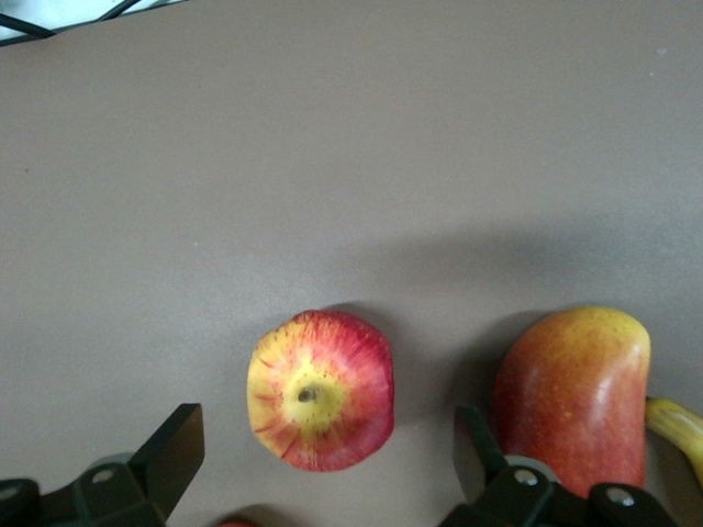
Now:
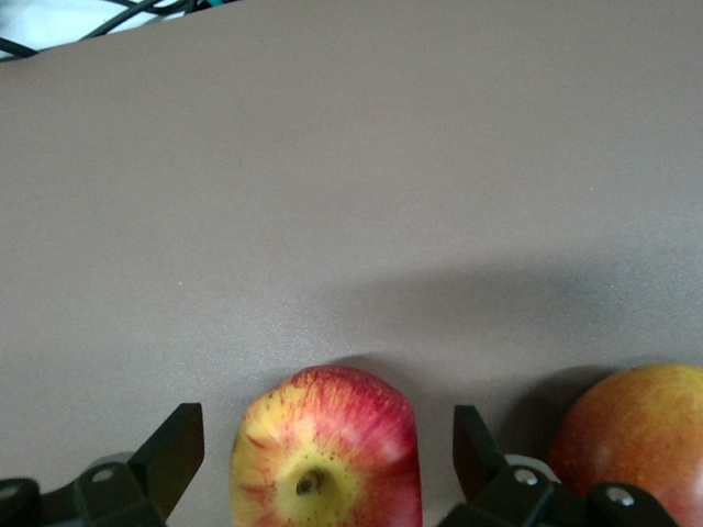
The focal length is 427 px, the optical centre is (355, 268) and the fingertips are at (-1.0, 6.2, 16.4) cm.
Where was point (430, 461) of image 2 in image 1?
[403, 385]
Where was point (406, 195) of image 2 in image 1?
[389, 168]
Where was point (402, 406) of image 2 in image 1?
[379, 338]
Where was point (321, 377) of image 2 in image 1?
[316, 316]
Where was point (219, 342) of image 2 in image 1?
[230, 292]
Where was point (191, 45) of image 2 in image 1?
[196, 29]
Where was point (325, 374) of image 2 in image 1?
[319, 314]
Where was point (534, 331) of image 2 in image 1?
[491, 282]
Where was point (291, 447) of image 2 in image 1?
[294, 367]
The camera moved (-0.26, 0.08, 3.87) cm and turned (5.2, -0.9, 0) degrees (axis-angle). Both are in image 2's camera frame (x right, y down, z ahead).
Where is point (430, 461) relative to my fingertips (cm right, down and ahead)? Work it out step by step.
Same point in image 1: (403, 385)
Lens distortion: small
With the camera's turn undone = (403, 385) rotated by (-5.2, 0.9, 0) degrees = (411, 428)
Shift in y = 428 − 461 = -33 px
Pixels from centre = 428 − 268 = 160 px
Depth = (focal length × move down − pixels from centre × move ahead) ÷ shift = (427 × 0.08 − 160 × 3.87) ÷ (-33) = (34.16 − 619.2) ÷ (-33) = -585.04 ÷ (-33) = 17.7 cm
Right of the camera = (x − centre x) × depth ÷ focal length = (430 − 355) × 17.7 ÷ 427 = 3.1 cm
Down from the camera = (y − centre y) × depth ÷ focal length = (461 − 268) × 17.7 ÷ 427 = 8.0 cm
From the fingertips = (right, down, depth) − fingertips = (3.1, 8.0, 17.7) − (-1.0, 6.2, 16.4) = (4.1, 1.8, 1.3) cm
Between the fingers? no
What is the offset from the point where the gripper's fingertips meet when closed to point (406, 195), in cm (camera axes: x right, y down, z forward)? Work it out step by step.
Same point in image 1: (389, 168)
Lens distortion: small
With the camera's turn undone = (389, 168) rotated by (-5.2, 0.9, 0) degrees = (395, 208)
Shift in y = 208 − 195 = 13 px
Pixels from centre = 208 − 268 = -60 px
Depth = (focal length × move down − pixels from centre × move ahead) ÷ shift = (427 × 0.08 − (-60) × 3.87) ÷ 13 = (34.16 − (-232.2)) ÷ 13 = 266.36 ÷ 13 = 20.5 cm
Right of the camera = (x − centre x) × depth ÷ focal length = (406 − 355) × 20.5 ÷ 427 = 2.4 cm
Down from the camera = (y − centre y) × depth ÷ focal length = (195 − 268) × 20.5 ÷ 427 = -3.5 cm
From the fingertips = (right, down, depth) − fingertips = (2.4, -3.5, 20.5) − (-1.0, 6.2, 16.4) = (3.4, -9.7, 4.1) cm
Between the fingers? no
